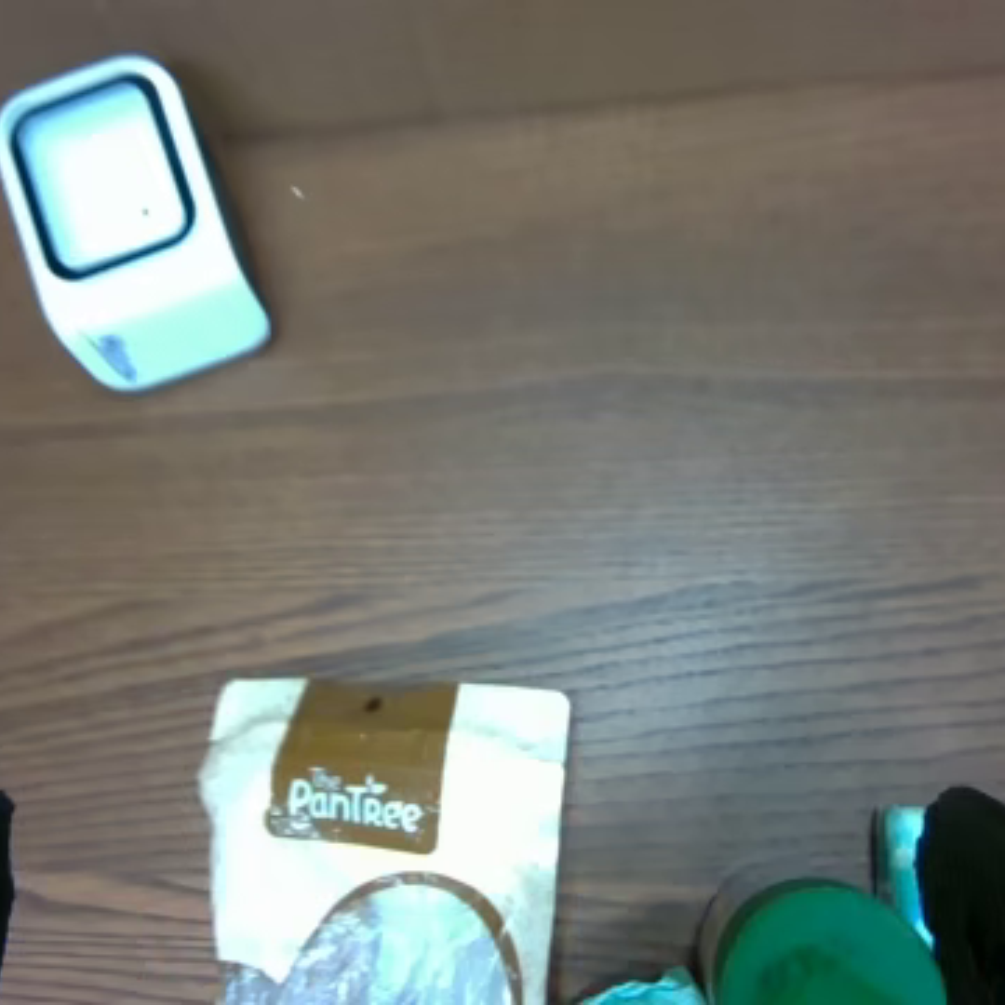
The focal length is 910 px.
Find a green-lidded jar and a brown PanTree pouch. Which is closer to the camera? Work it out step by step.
Green-lidded jar: at (808, 944), depth ≈ 26.5 cm
Brown PanTree pouch: at (378, 791), depth ≈ 34.2 cm
Depths: 26.5 < 34.2
Answer: green-lidded jar
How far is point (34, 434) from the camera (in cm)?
45.6
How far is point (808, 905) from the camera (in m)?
0.27
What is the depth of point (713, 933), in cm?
31.9
